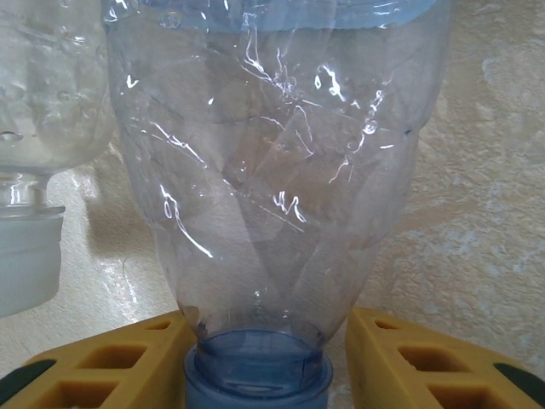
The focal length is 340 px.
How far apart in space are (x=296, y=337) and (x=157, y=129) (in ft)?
0.212

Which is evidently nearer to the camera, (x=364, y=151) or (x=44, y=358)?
(x=44, y=358)

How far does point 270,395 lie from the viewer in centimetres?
6.6

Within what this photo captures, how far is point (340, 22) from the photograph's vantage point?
90 mm

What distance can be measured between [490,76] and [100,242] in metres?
0.124

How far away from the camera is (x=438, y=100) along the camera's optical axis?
0.301 feet

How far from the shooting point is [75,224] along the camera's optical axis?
0.107 metres

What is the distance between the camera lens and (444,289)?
94 millimetres

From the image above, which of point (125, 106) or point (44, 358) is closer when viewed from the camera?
point (44, 358)

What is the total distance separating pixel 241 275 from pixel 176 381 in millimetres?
27

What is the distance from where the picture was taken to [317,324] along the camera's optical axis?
80mm

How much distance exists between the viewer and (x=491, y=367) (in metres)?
0.061

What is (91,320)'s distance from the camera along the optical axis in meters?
0.108

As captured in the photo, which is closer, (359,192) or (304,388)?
(304,388)

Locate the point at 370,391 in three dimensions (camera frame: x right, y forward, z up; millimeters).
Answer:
(21, 71, -40)

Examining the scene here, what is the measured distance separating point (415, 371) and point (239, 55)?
86mm

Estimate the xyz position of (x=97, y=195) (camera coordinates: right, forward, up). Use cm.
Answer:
(-5.5, 10.6, 0.2)

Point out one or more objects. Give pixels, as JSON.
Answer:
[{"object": "clear crumpled plastic bottle", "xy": [272, 170]}]
